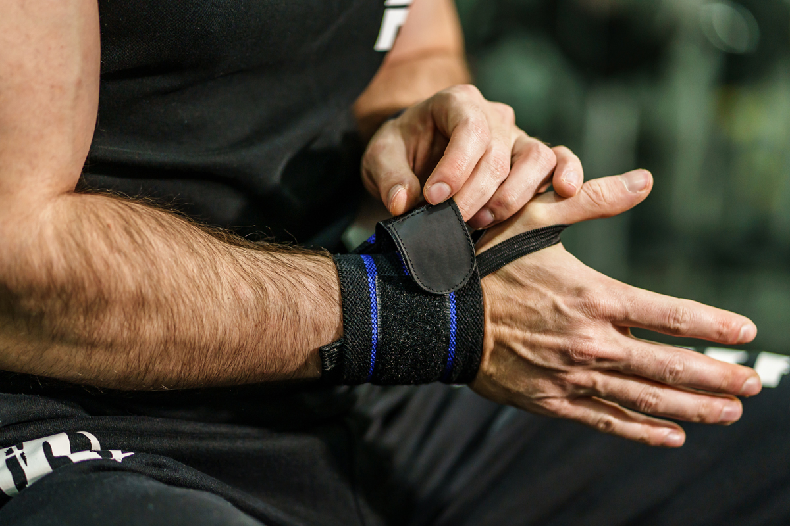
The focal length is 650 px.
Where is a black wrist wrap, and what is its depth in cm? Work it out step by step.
Pixel: (415, 301)
Endpoints: (342, 382), (562, 225)
Size in the image = √((562 - 342)² + (382 - 225)²) = 270 px
Actual size ≈ 15.3 cm
Depth = focal length · actual size / size in the image = 650 · 15.3 / 270 = 36.8 cm
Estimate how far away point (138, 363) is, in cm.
33.2
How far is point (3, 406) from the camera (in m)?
0.33
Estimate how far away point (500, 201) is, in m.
0.39
